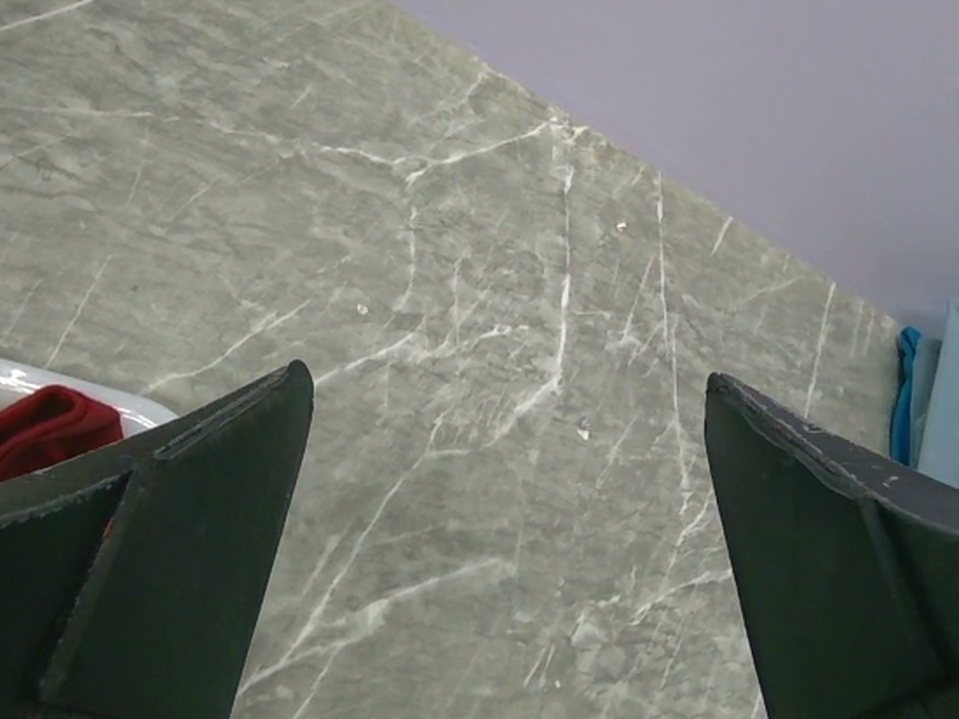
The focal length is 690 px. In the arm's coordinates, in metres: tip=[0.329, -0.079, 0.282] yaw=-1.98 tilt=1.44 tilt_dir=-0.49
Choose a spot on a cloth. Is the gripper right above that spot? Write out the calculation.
Cloth: pixel (56, 423)
Going straight down, the gripper lands at: (246, 564)
Offset right in the image ≈ -0.090 m
Offset up in the image ≈ 0.016 m
Image right, in the arm's axes = (cos(yaw), sin(yaw)) = (cos(-1.98), sin(-1.98)) = (-0.398, -0.917)
Image up, in the arm's axes = (-sin(yaw), cos(yaw)) = (0.917, -0.398)
Move = offset right · image right + offset up · image up = -0.090 · (-0.398, -0.917) + 0.016 · (0.917, -0.398) = (0.050, 0.076) m
New position = tip + move = (0.329, -0.079) + (0.050, 0.076) = (0.379, -0.003) m
Distance to move = √(0.050² + 0.076²) = 0.091 m
Lined up (within 0.02 m)? 0.091 ≥ 0.02, so no
